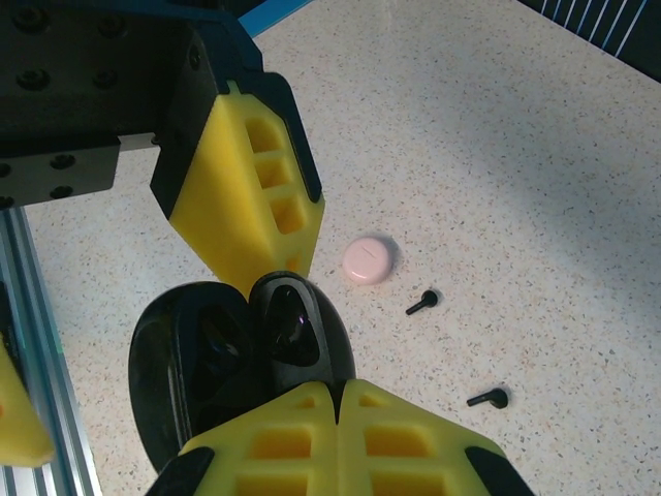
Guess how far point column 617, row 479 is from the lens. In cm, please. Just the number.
30.0
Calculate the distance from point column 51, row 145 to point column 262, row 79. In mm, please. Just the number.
63
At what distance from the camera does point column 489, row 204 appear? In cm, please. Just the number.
41.4
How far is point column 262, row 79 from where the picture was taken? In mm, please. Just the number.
114
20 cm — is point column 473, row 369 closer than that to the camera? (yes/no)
No
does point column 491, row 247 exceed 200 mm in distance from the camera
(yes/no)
Yes
